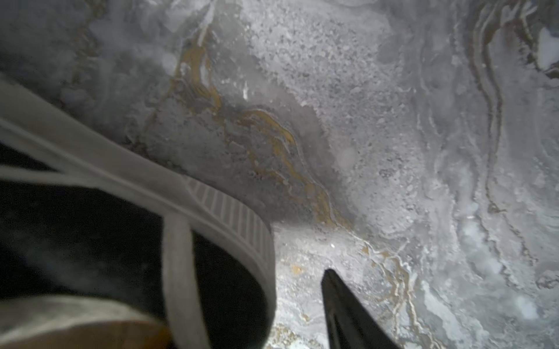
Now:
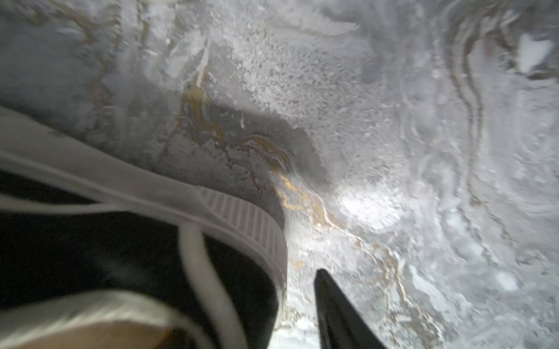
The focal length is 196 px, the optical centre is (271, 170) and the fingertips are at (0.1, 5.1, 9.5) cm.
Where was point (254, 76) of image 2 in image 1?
[263, 41]
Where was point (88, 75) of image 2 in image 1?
[74, 18]
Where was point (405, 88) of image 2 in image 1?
[422, 72]
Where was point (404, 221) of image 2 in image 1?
[418, 226]
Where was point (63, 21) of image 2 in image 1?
out of view
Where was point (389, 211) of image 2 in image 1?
[402, 212]
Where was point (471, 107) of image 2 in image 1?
[490, 101]
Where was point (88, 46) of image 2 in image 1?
out of view
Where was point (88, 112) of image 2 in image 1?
[68, 62]
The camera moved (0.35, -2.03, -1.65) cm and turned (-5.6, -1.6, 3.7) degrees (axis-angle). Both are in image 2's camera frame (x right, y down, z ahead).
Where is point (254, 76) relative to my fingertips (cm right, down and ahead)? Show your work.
Same point in image 1: (263, 41)
Lens distortion: small
Corrected for the turn = (263, 41) rotated by (5.6, 1.6, -3.7) degrees = (259, 12)
Parallax in y = 12 - 76 = -64 px
Pixels from centre = 12 - 170 = -158 px
Depth = (focal length × move down - pixels from centre × move ahead) / parallax = (196 × (-2.03) - (-158) × (-1.65)) / (-64) = (-397.88 - 260.7) / (-64) = -658.58 / (-64) = 10.3 cm
Right of the camera ≈ -0.9 cm
Down from the camera ≈ -4.6 cm
From the fingertips = (right, down, depth) - fingertips = (-0.9, -4.6, 10.3) - (0.1, 5.1, 9.5) = (-1.0, -9.7, 0.8) cm
Would closing now pinch that exact spot? no
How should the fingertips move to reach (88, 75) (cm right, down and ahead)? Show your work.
Same point in image 1: (74, 18)
Lens distortion: small
Corrected for the turn = (74, 18) rotated by (5.6, 1.6, -3.7) degrees = (59, 4)
Parallax in y = 4 - 75 = -71 px
Pixels from centre = 4 - 170 = -166 px
Depth = (focal length × move down - pixels from centre × move ahead) / parallax = (196 × (-2.03) - (-166) × (-1.65)) / (-71) = (-397.88 - 273.9) / (-71) = -671.78 / (-71) = 9.5 cm
Right of the camera ≈ -8.8 cm
Down from the camera ≈ -4.3 cm
From the fingertips = (right, down, depth) - fingertips = (-8.8, -4.3, 9.5) - (0.1, 5.1, 9.5) = (-8.9, -9.4, 0.0) cm
Would closing now pinch that exact spot? no
